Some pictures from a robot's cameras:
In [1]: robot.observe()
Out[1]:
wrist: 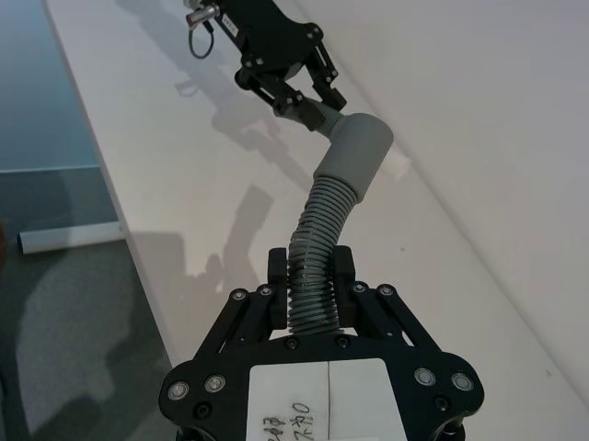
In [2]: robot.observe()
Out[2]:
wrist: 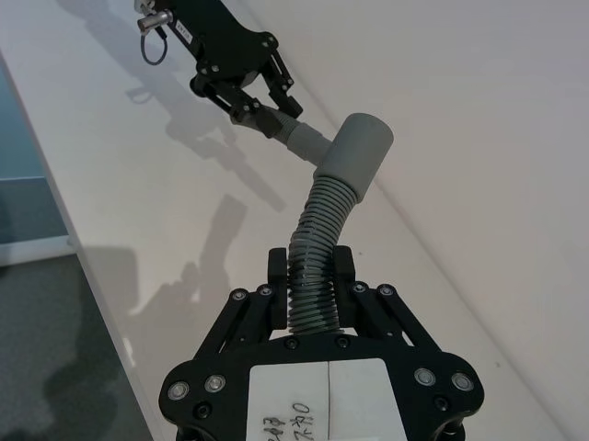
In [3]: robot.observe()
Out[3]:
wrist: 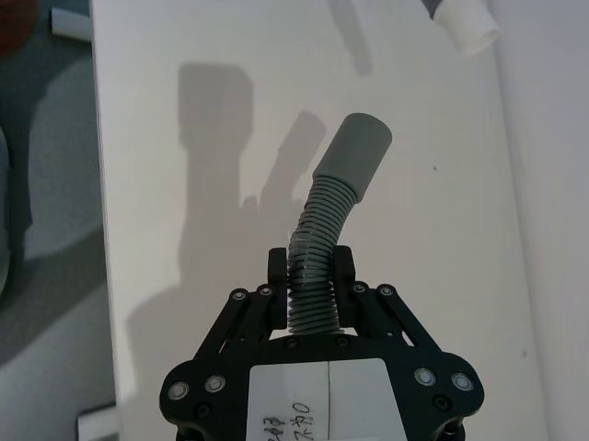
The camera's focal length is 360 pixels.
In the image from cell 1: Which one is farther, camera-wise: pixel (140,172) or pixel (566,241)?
Pixel (566,241).

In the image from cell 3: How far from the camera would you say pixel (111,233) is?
About 18.5 centimeters.

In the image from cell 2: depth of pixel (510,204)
About 49.9 centimeters.

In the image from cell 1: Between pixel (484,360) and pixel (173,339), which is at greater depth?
Pixel (484,360).

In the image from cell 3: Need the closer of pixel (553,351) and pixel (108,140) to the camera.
Pixel (108,140).

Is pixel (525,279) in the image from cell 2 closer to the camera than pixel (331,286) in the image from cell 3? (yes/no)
No.

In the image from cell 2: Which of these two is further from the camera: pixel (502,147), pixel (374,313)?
Pixel (502,147).

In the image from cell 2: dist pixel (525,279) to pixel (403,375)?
About 49.1 centimeters.

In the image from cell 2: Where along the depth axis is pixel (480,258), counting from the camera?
About 54.2 centimeters.

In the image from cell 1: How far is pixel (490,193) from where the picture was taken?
About 52.5 centimeters.

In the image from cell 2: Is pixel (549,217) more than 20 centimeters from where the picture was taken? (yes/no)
Yes.

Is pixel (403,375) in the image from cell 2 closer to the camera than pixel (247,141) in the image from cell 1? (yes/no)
Yes.

